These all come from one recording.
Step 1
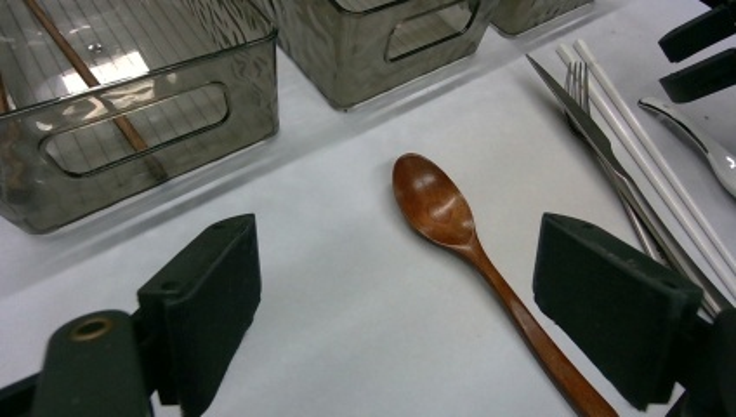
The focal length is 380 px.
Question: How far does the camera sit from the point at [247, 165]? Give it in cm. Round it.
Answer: 24cm.

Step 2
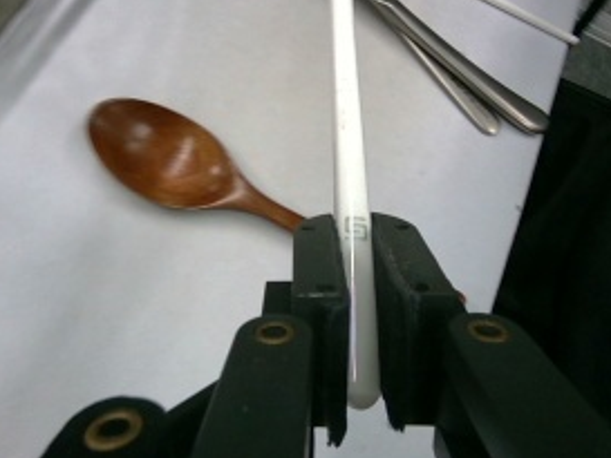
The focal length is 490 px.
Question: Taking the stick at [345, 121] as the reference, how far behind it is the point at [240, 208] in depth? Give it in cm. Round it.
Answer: 6cm.

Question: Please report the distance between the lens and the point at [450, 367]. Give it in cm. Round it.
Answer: 7cm.

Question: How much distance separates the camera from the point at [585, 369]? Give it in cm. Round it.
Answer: 26cm.

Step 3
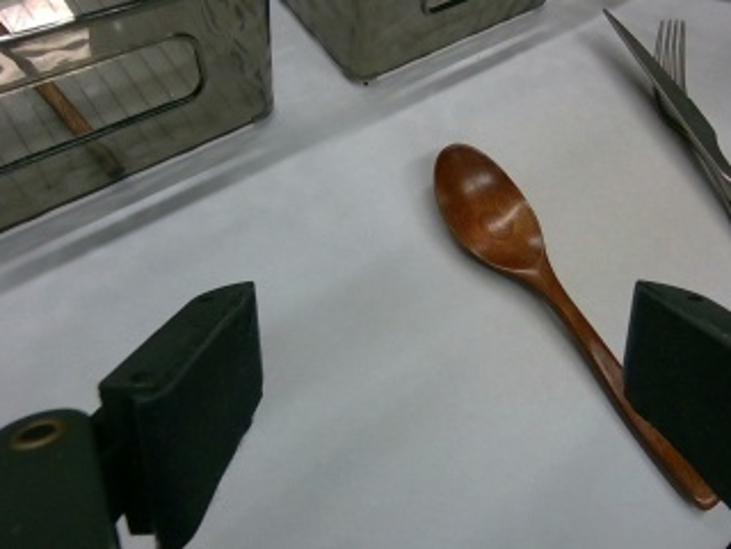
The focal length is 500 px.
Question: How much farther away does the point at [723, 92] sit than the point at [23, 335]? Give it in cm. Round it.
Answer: 10cm.

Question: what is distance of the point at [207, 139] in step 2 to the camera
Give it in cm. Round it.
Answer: 21cm.

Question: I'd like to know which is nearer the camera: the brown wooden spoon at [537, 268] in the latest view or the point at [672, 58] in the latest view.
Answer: The brown wooden spoon at [537, 268] in the latest view.

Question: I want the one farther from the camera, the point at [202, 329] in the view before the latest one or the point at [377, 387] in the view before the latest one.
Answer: The point at [202, 329] in the view before the latest one.

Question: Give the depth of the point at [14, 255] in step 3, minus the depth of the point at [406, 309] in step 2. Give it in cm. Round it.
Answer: 12cm.

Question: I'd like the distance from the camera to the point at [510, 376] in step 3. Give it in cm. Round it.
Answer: 20cm.

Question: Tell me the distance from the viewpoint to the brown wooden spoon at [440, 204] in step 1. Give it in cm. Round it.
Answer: 23cm.

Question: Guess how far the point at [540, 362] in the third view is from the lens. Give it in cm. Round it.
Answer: 21cm.

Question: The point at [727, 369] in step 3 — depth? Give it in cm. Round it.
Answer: 7cm.

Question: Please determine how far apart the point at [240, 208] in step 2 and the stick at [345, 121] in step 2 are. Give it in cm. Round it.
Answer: 8cm.

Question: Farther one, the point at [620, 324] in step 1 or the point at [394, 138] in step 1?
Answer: The point at [394, 138] in step 1.

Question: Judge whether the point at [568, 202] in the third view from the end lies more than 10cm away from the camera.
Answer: Yes.

